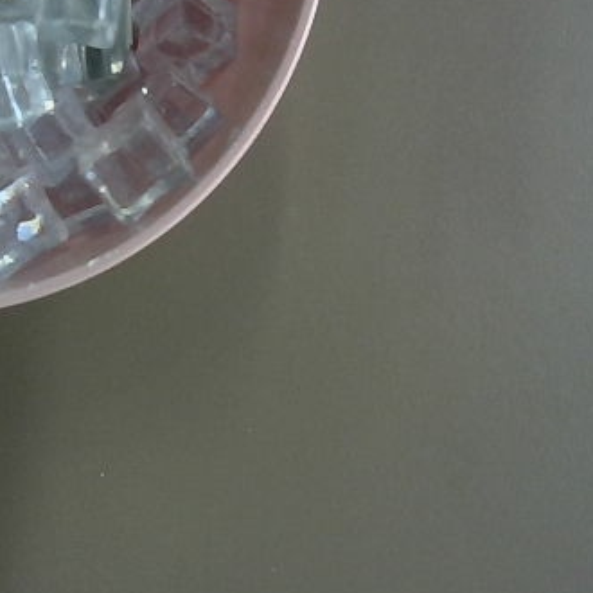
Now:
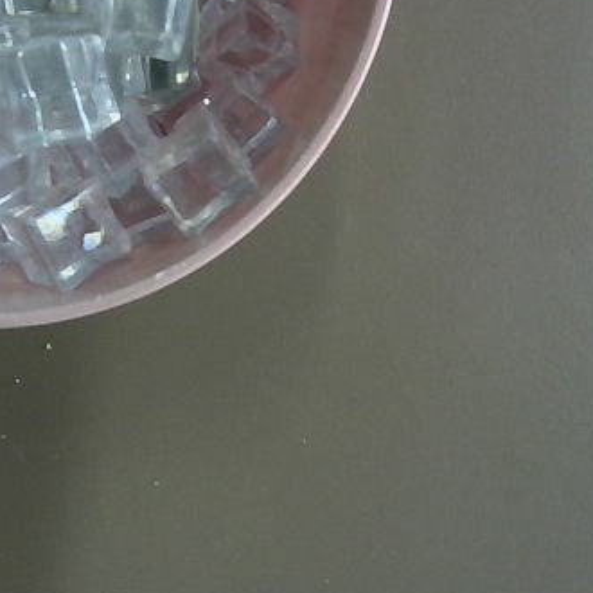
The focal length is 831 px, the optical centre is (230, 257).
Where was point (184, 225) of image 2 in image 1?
[120, 213]
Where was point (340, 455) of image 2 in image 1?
[285, 443]
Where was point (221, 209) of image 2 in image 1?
[158, 197]
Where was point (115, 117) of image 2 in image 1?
[50, 105]
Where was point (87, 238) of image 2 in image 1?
[21, 226]
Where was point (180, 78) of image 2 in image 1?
[115, 67]
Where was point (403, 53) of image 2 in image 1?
[344, 44]
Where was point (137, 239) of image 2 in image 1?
[76, 229]
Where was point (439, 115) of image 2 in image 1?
[380, 106]
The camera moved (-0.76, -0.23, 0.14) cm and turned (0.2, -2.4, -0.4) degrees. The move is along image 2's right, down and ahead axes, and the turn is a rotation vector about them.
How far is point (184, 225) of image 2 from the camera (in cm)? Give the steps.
Match in image 1: (120, 213)
Lens distortion: small
Corrected for the turn = (120, 213) rotated by (-0.2, 2.4, 0.4) degrees = (156, 215)
Parallax in x = 156 - 184 = -28 px
Pixels from centre = 156 - 230 = -74 px
Depth = (focal length * move right - pixels from centre * move ahead) / parallax = (831 * (-0.76) - (-74) * 0.14) / (-28) = (-631.56 - (-10.36)) / (-28) = -621.2 / (-28) = 22.2 cm
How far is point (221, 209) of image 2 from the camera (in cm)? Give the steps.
Match in image 1: (158, 197)
Lens distortion: small
Corrected for the turn = (158, 197) rotated by (-0.2, 2.4, 0.4) degrees = (193, 200)
Parallax in x = 193 - 221 = -28 px
Pixels from centre = 193 - 230 = -37 px
Depth = (focal length * move right - pixels from centre * move ahead) / parallax = (831 * (-0.76) - (-37) * 0.14) / (-28) = (-631.56 - (-5.18)) / (-28) = -626.38 / (-28) = 22.4 cm
